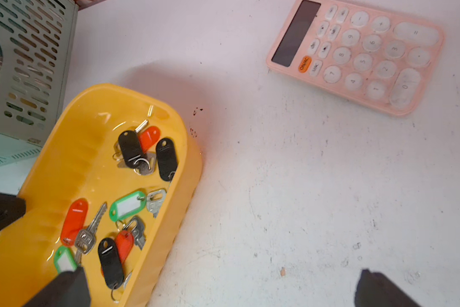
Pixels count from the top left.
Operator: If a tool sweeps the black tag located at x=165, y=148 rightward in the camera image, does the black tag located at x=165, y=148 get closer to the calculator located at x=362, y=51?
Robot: yes
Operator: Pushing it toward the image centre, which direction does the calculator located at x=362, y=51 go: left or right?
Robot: left
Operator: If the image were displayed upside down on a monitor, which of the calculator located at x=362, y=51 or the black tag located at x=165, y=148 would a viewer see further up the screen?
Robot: the black tag
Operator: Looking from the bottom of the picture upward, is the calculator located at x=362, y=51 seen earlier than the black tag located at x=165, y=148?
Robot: no
